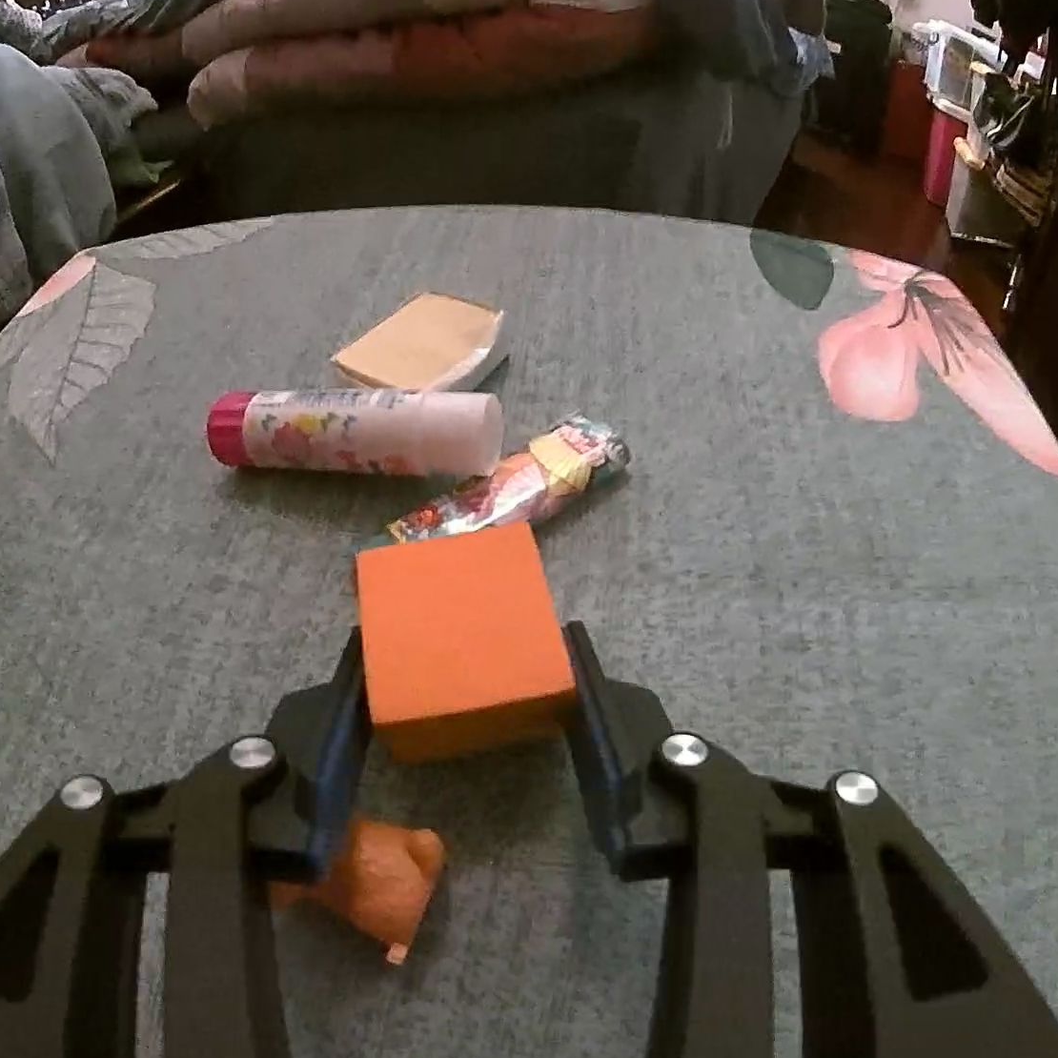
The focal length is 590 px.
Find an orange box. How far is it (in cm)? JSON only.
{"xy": [466, 661], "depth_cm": 9.7}
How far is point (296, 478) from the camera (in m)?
0.174
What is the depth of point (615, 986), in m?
0.084
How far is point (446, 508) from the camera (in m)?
0.149
